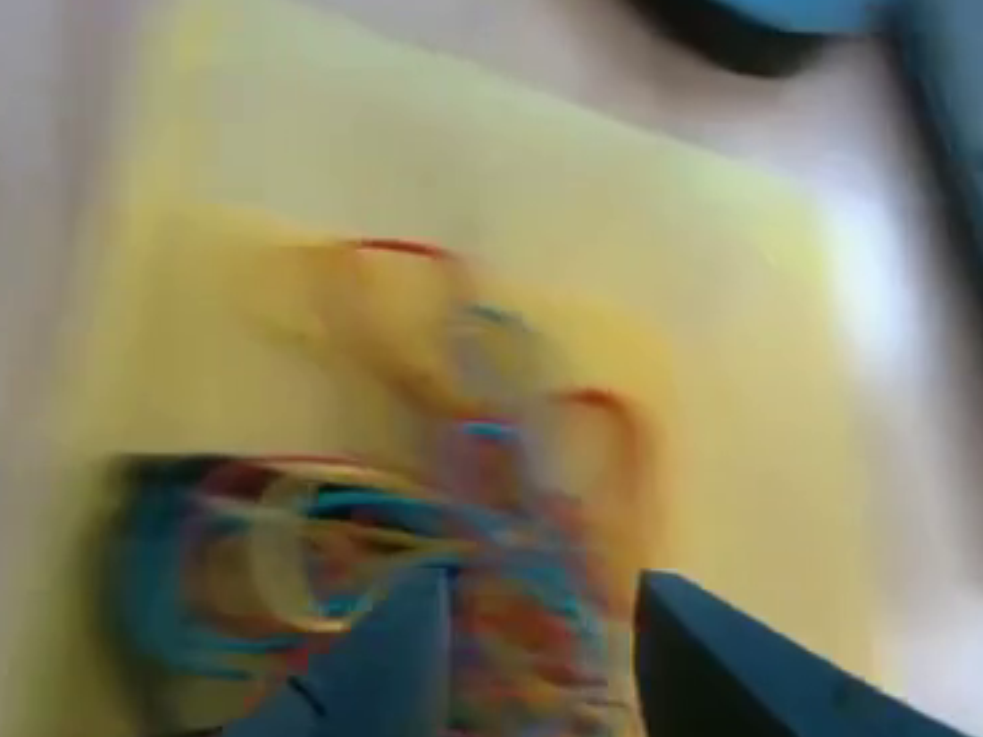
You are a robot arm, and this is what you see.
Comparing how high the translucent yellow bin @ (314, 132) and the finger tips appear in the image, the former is higher.
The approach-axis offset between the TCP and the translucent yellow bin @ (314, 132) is 148 mm.
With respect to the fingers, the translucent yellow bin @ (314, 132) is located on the left.
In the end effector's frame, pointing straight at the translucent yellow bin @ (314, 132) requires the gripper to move up.
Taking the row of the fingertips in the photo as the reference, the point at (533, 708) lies below it.
